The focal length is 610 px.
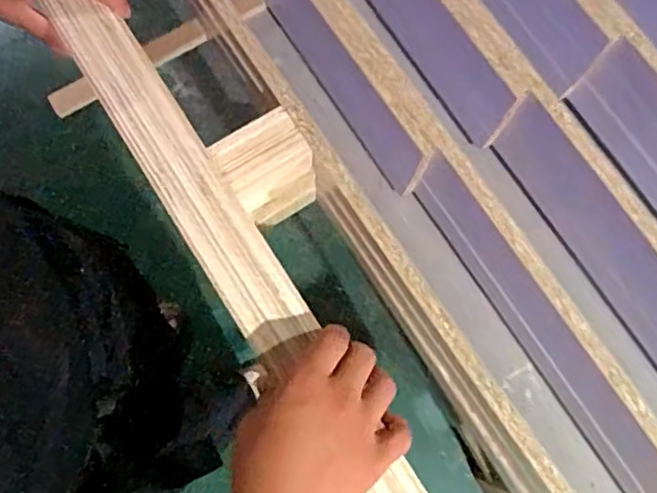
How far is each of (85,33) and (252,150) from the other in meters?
0.176

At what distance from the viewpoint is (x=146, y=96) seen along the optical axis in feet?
1.630

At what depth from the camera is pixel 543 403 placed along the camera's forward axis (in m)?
0.635

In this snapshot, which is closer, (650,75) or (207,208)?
(207,208)

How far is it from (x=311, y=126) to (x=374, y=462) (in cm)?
29.8

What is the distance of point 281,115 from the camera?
1.828 ft

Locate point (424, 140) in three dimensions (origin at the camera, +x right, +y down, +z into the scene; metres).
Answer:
(0.088, -0.097, 0.557)

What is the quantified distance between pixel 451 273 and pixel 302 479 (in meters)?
0.350

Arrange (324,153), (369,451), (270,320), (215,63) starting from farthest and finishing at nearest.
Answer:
(215,63)
(324,153)
(270,320)
(369,451)

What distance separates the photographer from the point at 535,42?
666mm

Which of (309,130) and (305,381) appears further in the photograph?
(309,130)

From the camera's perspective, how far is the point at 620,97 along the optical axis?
0.627 meters

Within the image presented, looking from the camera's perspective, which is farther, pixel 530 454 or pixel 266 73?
pixel 266 73

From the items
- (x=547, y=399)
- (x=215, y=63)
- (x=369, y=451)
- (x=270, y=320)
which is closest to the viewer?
(x=369, y=451)

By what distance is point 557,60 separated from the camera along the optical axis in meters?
0.660

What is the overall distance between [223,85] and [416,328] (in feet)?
2.224

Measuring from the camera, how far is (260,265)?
479 millimetres

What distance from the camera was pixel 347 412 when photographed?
0.412 metres

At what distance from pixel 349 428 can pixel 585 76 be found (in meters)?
0.457

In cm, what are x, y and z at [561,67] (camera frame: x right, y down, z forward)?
(25.1, -19.3, 66.0)

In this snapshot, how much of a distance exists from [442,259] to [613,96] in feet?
0.792

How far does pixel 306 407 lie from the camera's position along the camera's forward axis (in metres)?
0.406

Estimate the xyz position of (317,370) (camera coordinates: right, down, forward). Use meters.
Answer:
(-0.008, 0.085, 0.421)
